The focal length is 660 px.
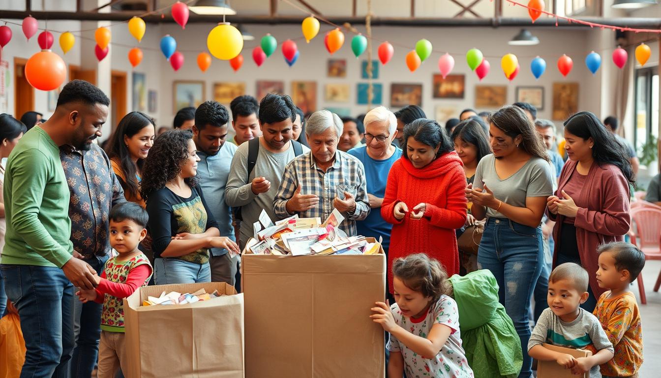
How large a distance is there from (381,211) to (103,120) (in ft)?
4.61

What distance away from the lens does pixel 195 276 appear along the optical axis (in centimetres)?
310

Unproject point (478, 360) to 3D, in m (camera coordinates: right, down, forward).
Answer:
(0.65, 0.75, 2.89)

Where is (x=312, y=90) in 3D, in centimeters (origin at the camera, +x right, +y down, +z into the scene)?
(-37, -197, 1320)

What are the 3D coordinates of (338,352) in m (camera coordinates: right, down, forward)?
(0.03, 0.58, 2.35)

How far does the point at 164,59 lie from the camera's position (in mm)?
13508

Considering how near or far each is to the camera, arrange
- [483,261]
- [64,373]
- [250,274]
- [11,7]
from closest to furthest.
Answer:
[250,274]
[64,373]
[483,261]
[11,7]

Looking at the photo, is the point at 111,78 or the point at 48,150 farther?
the point at 111,78

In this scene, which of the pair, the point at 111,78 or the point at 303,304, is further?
the point at 111,78

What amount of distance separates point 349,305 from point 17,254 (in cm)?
133

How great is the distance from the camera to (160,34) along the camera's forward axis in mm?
13570

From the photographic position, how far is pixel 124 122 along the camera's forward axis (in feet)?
11.8

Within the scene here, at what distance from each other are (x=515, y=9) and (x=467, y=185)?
34.7 feet

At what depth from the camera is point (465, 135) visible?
13.1 feet

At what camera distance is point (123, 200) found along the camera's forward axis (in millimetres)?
3062

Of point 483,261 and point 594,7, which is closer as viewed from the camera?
point 483,261

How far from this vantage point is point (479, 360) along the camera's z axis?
9.49 feet

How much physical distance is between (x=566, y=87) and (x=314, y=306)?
11883mm

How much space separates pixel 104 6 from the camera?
26.6 ft

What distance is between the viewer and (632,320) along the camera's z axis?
2.83 meters

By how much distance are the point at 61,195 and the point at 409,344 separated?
147 centimetres

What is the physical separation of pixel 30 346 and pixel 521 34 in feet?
32.8

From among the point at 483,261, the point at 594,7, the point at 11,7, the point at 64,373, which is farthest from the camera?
the point at 594,7
